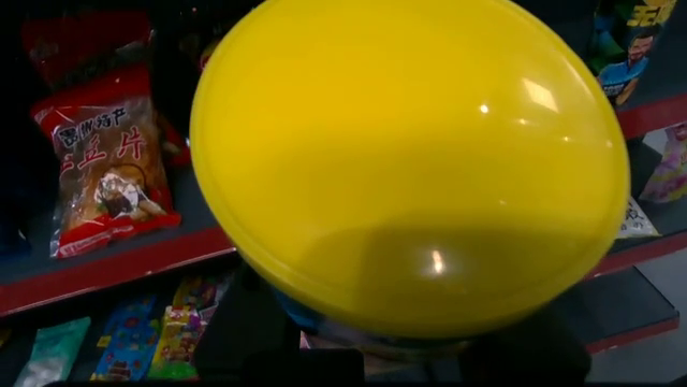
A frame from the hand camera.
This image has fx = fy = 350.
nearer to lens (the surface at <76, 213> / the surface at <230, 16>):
The surface at <76, 213>
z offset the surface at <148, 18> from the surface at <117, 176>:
0.086 metres
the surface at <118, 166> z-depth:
0.478 metres
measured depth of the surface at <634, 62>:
0.433 metres
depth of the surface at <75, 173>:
0.489 metres
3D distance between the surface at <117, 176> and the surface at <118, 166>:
0.016 metres
